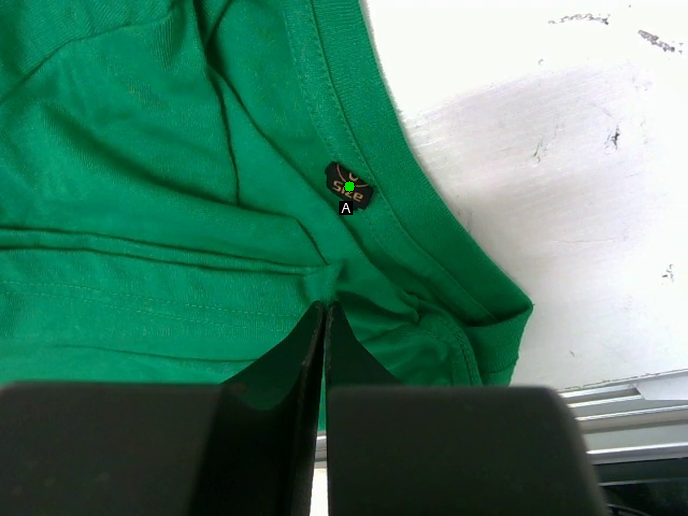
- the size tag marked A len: 1.8 centimetres
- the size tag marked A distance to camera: 13.9 centimetres
